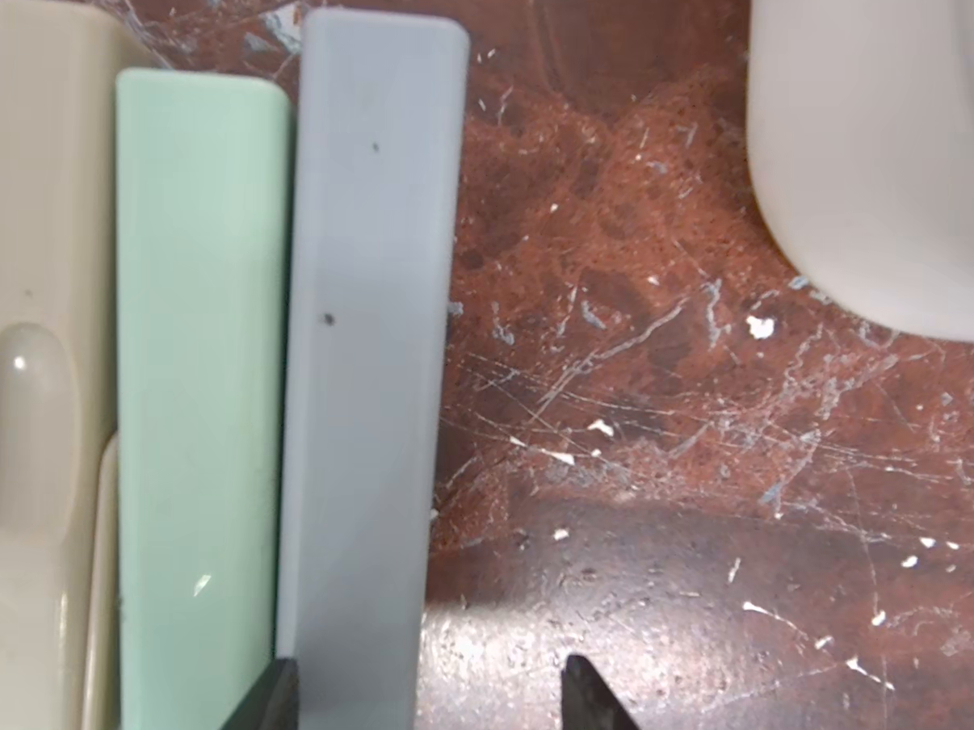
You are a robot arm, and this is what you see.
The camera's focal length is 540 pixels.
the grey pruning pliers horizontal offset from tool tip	Left: 0.4 inches.
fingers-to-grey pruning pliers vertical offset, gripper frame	Up: 1.7 inches.
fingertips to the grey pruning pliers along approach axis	0.7 inches.
